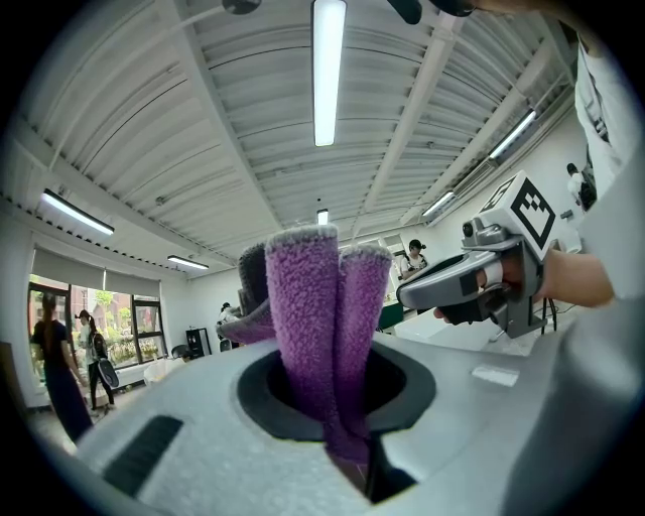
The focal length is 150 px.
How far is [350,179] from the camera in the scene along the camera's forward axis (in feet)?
7.839

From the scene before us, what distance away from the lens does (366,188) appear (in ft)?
8.980

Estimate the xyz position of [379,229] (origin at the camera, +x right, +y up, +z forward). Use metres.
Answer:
(1.680, 0.829, 4.707)

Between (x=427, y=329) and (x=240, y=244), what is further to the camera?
(x=240, y=244)

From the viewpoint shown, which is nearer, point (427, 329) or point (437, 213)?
point (427, 329)

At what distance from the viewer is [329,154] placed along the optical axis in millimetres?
1790

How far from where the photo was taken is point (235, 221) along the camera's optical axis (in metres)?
2.557

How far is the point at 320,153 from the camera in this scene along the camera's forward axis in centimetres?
174.6

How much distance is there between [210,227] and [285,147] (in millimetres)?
2089

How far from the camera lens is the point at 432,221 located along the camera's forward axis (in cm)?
447.5

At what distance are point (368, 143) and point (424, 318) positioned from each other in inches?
97.60

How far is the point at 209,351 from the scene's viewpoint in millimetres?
3542

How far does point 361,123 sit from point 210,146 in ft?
5.543

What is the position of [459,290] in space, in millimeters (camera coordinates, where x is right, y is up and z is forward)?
(124, -34, 115)

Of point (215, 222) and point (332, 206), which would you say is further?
point (332, 206)

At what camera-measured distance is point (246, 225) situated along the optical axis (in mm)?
2801

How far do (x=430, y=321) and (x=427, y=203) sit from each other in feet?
11.033

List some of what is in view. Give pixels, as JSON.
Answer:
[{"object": "cloth", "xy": [314, 332]}]
